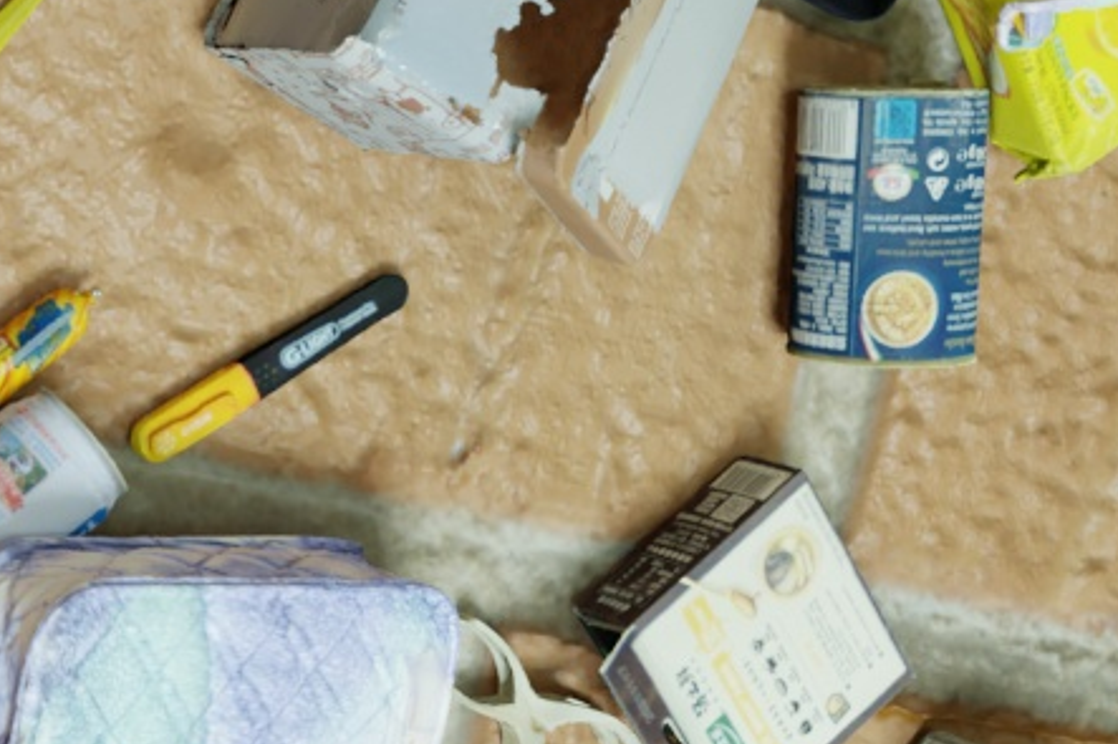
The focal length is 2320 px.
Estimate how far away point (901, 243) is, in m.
0.892
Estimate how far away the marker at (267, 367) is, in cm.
86.7
